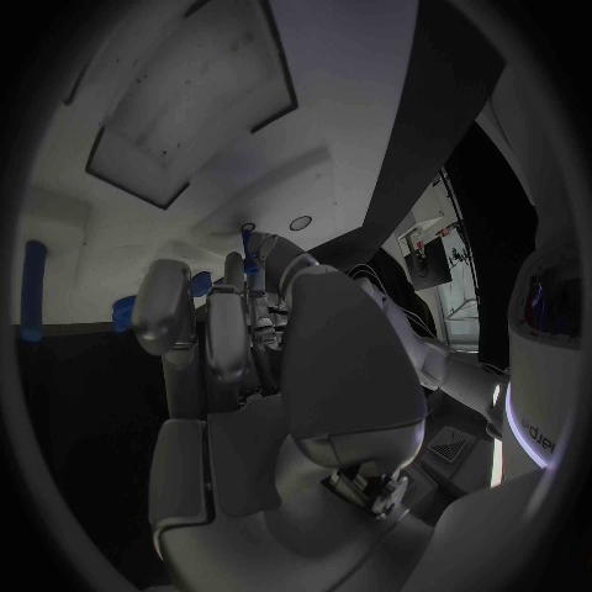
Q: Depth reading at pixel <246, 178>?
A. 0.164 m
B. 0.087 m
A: B. 0.087 m
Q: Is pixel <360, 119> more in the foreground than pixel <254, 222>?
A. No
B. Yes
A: B. Yes
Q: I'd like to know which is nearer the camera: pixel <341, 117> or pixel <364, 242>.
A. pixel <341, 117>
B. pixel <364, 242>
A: A. pixel <341, 117>
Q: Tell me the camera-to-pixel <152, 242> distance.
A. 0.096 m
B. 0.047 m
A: A. 0.096 m
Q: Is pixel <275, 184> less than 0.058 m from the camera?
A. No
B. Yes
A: A. No
